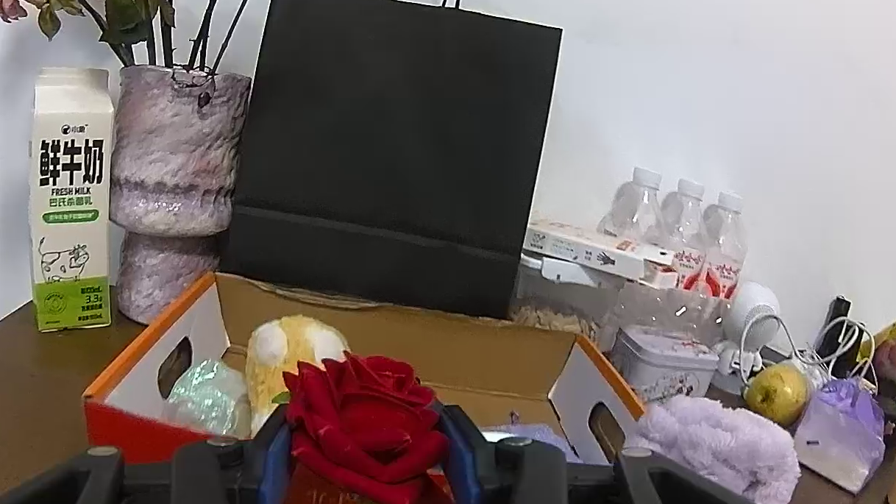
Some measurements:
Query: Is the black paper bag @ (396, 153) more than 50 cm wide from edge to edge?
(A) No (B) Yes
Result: A
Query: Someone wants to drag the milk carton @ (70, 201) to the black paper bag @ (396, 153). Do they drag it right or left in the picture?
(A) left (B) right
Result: B
